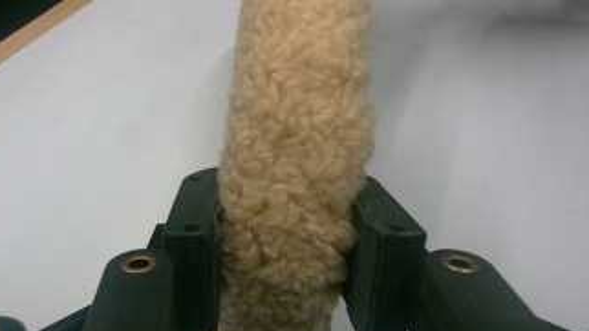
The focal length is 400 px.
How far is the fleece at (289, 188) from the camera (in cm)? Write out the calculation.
True span ≈ 3.3 cm
Endpoints: (217, 179), (353, 197)
Span in pixels = √((353 − 217)² + (197 − 179)²) = 137 px
Depth = focal length × true span / span in pixels = 400 × 3.3 / 137 = 9.6 cm
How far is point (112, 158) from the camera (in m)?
0.272
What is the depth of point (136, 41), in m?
0.401
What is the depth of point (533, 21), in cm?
30.7
